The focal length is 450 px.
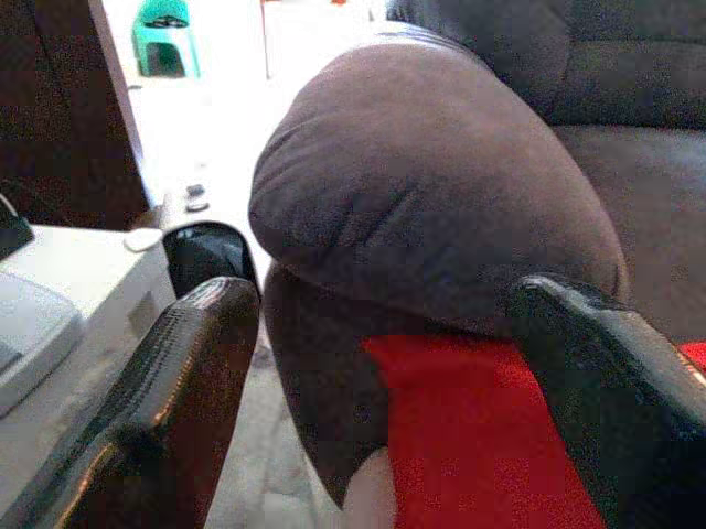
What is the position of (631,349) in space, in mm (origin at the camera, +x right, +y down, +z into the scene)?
(40, 13, 65)

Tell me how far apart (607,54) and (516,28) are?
5.63 inches

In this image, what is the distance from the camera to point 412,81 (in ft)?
1.048

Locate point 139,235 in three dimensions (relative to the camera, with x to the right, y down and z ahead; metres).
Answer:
(-0.275, -0.035, 0.567)

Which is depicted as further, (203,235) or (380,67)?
(203,235)

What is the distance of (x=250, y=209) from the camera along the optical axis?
270 millimetres

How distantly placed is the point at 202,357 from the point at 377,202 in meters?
0.181

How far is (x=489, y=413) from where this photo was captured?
0.270 metres

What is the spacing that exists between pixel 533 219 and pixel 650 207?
274 millimetres

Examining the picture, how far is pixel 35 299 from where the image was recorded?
1.365 ft

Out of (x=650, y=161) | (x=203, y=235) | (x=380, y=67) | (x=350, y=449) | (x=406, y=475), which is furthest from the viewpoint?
(x=203, y=235)

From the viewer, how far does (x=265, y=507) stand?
2.125ft

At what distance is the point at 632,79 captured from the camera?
662 millimetres

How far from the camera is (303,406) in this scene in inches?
15.98

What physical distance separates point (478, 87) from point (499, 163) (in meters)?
0.119

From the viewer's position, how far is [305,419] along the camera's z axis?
0.420 meters

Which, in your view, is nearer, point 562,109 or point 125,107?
point 562,109

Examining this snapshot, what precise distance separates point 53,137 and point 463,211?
0.997 m

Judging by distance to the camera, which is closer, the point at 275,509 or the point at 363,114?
the point at 363,114

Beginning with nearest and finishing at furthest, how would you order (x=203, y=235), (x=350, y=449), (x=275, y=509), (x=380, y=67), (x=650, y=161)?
(x=380, y=67) → (x=350, y=449) → (x=650, y=161) → (x=275, y=509) → (x=203, y=235)

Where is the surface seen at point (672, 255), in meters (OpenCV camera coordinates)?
(0.273, -0.006, 0.383)

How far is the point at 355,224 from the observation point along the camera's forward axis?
244 mm

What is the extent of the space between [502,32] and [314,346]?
0.554 metres
